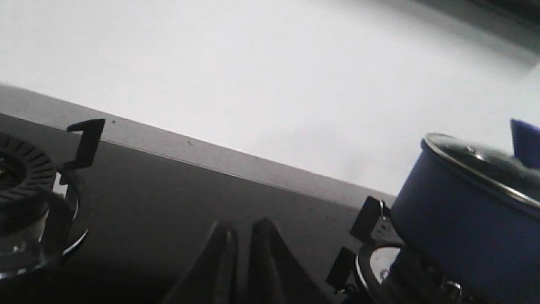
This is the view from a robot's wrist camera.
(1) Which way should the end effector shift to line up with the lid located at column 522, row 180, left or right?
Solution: right
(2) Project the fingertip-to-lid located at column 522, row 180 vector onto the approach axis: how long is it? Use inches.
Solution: 8.4
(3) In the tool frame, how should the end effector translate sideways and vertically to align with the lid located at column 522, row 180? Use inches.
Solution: 8.5 right, 3.6 down
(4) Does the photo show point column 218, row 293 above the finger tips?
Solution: no
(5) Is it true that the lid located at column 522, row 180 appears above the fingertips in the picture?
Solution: yes
